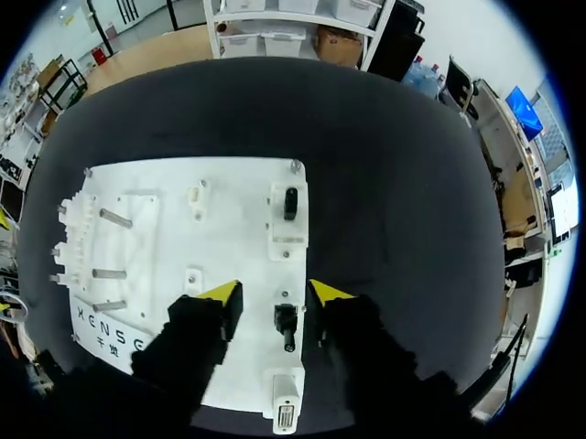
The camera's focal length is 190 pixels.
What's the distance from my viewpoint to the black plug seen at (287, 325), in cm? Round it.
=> ~11 centimetres
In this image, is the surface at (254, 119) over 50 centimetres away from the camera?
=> No
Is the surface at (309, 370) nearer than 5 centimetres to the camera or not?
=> No
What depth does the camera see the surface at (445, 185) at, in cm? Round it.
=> ~20 centimetres
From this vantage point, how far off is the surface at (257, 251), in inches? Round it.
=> ~6 inches
